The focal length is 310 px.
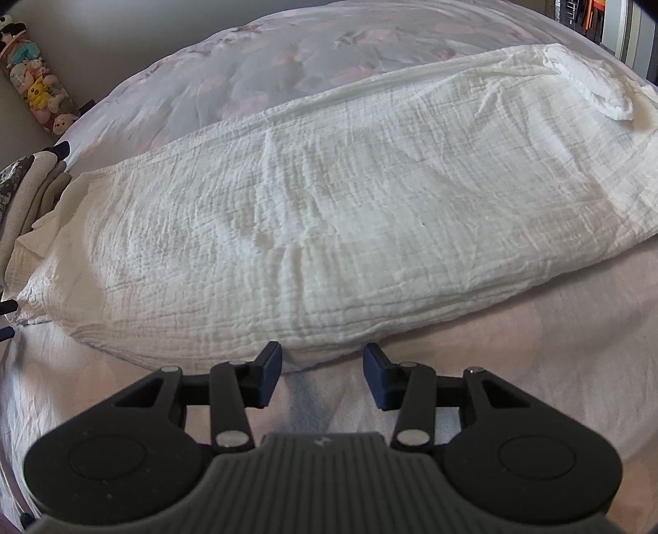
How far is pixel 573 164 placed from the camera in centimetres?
18.5

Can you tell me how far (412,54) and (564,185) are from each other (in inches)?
11.67

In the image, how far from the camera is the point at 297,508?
3.8cm

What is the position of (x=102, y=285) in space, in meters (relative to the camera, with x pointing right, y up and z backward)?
(-0.222, -0.008, -0.248)

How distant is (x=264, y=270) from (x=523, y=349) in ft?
0.55

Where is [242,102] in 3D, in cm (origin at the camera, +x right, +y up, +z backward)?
(-11.0, 23.3, -35.5)

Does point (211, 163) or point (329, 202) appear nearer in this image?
point (329, 202)

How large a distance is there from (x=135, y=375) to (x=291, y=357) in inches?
5.17

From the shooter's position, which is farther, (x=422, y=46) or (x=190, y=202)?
(x=422, y=46)

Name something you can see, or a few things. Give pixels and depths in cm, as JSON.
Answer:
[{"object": "white crinkled muslin cloth", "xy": [329, 214], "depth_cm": 21.8}]

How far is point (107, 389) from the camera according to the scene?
0.19 metres

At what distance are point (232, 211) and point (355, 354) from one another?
0.522ft

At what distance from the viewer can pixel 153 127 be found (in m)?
0.40

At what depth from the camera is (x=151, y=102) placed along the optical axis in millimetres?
481

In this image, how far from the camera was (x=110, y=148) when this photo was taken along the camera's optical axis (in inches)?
16.35

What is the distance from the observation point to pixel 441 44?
0.34m

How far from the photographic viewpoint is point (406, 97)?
9.86 inches

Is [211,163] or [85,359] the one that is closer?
[85,359]
